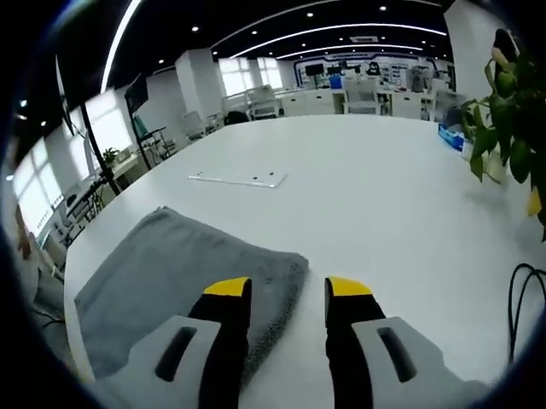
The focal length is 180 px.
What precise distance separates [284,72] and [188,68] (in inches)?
147.13

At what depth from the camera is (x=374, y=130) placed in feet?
1.60

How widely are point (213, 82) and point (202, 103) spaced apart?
29.26 inches

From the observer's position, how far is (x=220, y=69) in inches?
168.33

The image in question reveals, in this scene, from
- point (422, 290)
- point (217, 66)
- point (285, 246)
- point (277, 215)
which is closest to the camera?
point (422, 290)

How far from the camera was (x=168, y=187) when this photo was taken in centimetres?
44.5

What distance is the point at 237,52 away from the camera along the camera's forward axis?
4322mm

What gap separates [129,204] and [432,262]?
72.5cm

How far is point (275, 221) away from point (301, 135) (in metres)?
0.38

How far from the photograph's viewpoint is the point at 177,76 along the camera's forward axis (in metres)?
3.29

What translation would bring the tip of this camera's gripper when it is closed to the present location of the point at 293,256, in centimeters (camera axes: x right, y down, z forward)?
(0.0, 0.7, 6.4)

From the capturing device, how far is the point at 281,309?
0.14 meters

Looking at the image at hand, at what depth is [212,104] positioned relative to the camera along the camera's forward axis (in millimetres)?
3878

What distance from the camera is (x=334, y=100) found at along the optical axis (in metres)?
2.15

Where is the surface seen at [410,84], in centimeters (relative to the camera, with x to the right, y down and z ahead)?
(200.6, -180.1, 186.8)

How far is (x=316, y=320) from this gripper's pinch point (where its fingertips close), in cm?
5.4

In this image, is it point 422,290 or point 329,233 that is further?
point 329,233

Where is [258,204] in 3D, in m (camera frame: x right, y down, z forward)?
(-0.039, 0.008, 0.290)

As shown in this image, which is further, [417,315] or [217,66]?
[217,66]

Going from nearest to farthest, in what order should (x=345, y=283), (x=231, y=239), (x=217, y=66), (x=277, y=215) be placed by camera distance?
(x=345, y=283) < (x=231, y=239) < (x=277, y=215) < (x=217, y=66)

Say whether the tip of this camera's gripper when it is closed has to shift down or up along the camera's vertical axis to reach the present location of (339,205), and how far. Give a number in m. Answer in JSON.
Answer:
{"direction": "up", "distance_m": 0.047}

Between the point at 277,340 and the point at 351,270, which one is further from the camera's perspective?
the point at 351,270

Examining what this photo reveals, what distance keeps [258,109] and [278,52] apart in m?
4.76

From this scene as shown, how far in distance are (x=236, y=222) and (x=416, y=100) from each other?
8.117 feet

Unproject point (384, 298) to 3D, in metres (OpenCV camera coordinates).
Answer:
(0.094, 0.091, 0.130)

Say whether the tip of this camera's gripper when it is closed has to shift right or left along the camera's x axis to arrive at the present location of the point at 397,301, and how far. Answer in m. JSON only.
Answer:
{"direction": "right", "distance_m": 0.095}

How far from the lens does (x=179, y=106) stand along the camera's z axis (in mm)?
3966
